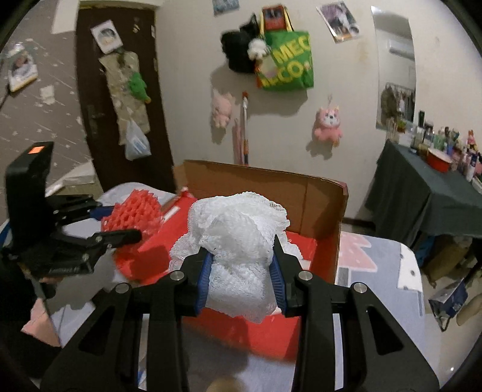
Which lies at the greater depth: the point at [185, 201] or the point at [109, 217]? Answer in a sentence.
Given the point at [185, 201] and the point at [109, 217], the farther one from the lens is the point at [185, 201].
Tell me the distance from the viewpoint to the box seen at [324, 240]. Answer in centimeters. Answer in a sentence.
The camera sees the box seen at [324, 240] at a depth of 34.2 cm.
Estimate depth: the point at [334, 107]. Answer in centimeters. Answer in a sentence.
From where the picture was taken, the point at [334, 107] is about 97.9 cm away.
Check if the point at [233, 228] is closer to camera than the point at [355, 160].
yep
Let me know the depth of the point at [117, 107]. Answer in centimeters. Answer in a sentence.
Relative to the camera, the point at [117, 107] sits at a depth of 105.9 cm.
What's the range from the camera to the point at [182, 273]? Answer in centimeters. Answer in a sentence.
The point at [182, 273] is at a depth of 7.7 cm.
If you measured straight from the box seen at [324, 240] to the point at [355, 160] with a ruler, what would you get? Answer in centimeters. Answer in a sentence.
The direct distance between the box seen at [324, 240] and the point at [355, 160] works out to 102.4 cm.
